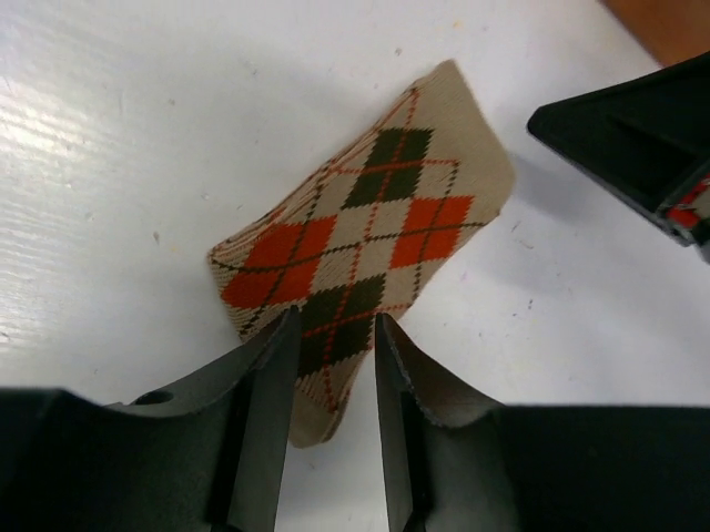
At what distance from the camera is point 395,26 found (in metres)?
0.209

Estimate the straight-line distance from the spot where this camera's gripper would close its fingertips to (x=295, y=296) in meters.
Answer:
0.039

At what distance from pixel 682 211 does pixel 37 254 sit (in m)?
0.215

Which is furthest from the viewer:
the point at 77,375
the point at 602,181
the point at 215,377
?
the point at 602,181

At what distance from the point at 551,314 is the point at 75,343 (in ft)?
0.880

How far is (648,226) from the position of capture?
345 millimetres

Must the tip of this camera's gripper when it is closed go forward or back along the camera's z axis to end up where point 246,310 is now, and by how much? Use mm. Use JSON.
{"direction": "forward", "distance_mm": 27}

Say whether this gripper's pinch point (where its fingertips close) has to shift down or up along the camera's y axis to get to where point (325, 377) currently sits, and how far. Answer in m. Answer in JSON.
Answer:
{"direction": "down", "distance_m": 0.029}

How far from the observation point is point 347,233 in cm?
19.1

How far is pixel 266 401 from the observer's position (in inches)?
3.82

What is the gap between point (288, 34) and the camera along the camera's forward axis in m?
0.182

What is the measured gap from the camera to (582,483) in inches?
1.21

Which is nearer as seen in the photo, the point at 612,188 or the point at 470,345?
the point at 612,188

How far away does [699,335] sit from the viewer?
0.410 m

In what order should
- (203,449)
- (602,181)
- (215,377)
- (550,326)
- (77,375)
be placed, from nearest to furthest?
(203,449) < (215,377) < (77,375) < (602,181) < (550,326)

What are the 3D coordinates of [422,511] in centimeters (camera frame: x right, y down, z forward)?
(1.1, 3.9, 6.9)

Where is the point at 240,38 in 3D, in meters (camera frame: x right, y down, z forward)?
(-0.045, -0.092, 0.172)

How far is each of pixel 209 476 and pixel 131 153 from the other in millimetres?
133

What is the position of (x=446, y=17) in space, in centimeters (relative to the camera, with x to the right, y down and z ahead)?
(4.9, -13.1, 22.4)

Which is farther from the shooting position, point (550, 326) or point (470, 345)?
point (550, 326)

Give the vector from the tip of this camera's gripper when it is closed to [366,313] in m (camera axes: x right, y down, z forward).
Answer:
(0.012, 0.002, 0.047)

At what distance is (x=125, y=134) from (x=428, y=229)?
0.434ft

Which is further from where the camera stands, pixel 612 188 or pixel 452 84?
pixel 452 84

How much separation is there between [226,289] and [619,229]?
0.966ft

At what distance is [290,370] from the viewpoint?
0.428 ft

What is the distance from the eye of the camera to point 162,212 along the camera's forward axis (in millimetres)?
162
